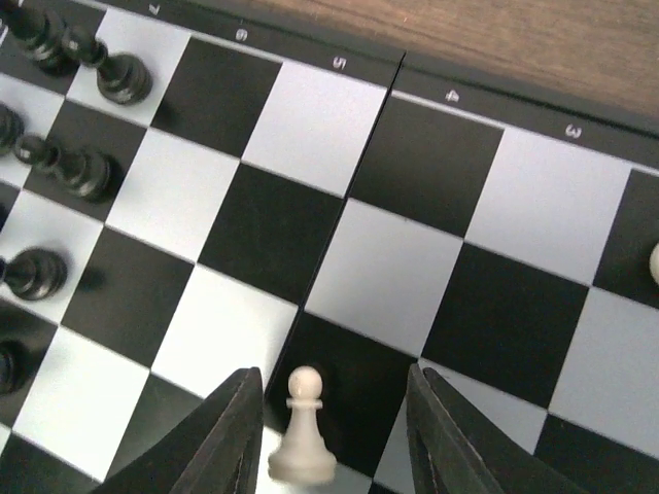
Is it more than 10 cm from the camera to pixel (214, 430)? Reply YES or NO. NO
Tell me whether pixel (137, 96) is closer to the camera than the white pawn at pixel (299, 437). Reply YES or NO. NO
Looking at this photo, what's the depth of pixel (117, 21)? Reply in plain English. The camera is 12.7 cm from pixel (117, 21).
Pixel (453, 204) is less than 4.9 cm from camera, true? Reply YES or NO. NO
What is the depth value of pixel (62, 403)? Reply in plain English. About 11.2 cm from the camera.
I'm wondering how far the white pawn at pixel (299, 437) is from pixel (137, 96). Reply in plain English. approx 10.6 cm
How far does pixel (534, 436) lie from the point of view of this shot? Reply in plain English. It's 9.3 cm away.
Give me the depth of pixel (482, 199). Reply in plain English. Looks like 10.3 cm.
